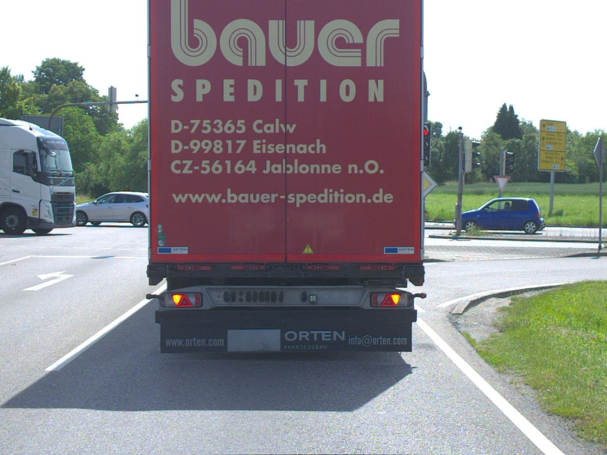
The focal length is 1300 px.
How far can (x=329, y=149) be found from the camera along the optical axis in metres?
12.1

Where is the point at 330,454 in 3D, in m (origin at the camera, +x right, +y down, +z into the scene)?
(0.16, 1.37, 7.88)

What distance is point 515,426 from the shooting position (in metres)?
8.87

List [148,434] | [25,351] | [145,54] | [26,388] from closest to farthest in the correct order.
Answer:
1. [148,434]
2. [26,388]
3. [145,54]
4. [25,351]

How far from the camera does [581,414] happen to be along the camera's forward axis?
9322mm

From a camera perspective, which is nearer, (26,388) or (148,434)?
(148,434)

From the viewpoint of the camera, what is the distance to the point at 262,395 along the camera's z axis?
33.5 feet

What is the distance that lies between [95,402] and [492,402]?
9.94 feet

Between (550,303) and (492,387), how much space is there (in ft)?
29.2

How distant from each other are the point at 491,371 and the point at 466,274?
14.3 metres

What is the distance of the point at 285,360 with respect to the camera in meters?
12.3

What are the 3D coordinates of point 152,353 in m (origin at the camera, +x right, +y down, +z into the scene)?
(-1.48, 1.23, 12.77)

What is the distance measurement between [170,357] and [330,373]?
1608 mm

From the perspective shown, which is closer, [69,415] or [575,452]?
[575,452]

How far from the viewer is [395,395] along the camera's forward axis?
10.3 meters

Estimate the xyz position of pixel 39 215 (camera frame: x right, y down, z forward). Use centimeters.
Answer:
(-896, -42, 4411)

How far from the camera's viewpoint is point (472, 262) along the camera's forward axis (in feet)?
98.5

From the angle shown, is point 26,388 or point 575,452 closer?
point 575,452

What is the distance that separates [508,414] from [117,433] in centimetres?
280

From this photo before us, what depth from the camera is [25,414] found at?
916 cm

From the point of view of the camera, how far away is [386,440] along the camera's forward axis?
830 cm

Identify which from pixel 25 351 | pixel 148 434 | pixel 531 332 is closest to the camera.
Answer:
pixel 148 434

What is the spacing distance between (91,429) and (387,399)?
2429 millimetres
